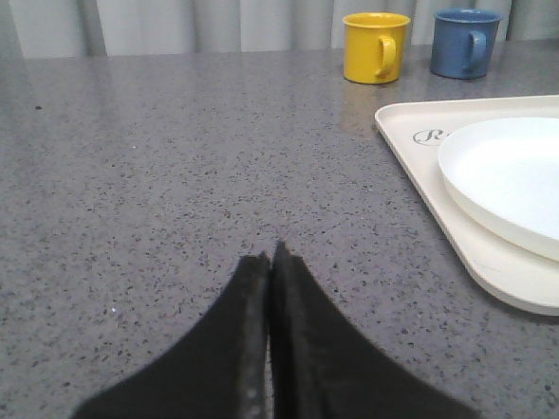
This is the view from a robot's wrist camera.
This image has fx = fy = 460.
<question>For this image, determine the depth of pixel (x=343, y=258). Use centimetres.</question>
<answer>27.3 cm or so.</answer>
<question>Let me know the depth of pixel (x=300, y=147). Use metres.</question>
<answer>Somewhere near 0.400 m.</answer>
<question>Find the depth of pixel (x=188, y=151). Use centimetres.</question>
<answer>Estimated at 39.9 cm.</answer>
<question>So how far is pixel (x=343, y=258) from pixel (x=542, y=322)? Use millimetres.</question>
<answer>roughly 102 mm</answer>
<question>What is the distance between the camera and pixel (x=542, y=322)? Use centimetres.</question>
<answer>It's about 23.0 cm away.</answer>
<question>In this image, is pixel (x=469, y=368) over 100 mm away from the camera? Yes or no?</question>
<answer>Yes</answer>
